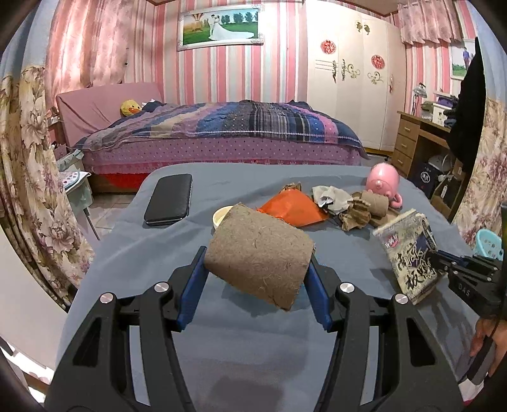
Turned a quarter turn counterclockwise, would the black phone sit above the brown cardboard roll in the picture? no
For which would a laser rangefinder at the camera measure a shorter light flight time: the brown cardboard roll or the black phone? the brown cardboard roll
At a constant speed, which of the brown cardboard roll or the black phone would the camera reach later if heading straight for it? the black phone
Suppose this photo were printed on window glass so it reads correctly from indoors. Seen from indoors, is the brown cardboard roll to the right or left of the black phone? right
